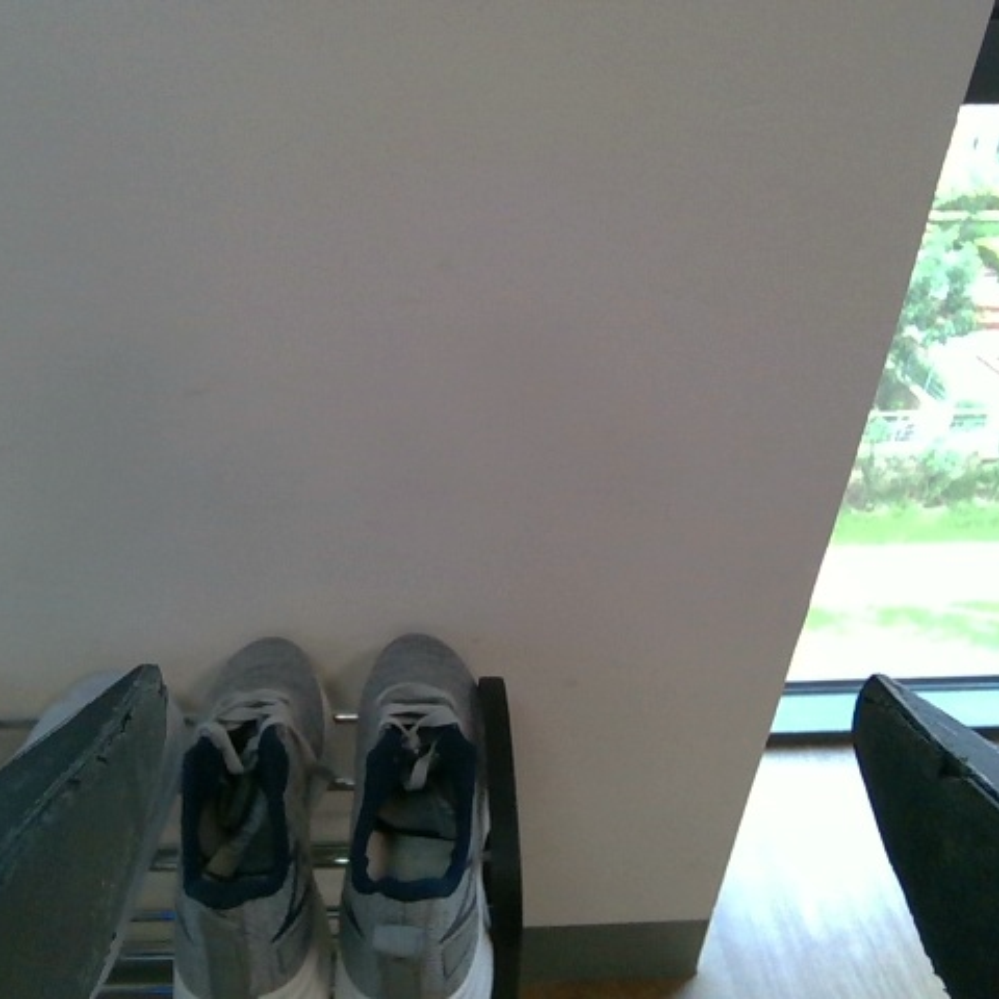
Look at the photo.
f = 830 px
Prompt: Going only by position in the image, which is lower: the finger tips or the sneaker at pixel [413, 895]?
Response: the sneaker at pixel [413, 895]

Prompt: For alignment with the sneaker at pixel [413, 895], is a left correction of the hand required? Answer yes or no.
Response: yes

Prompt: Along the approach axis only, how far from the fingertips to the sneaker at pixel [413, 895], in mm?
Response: ~202 millimeters

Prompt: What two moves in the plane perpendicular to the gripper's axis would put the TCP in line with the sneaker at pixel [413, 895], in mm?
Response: 25 millimeters left and 329 millimeters down

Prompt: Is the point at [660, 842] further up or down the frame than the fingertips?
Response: down

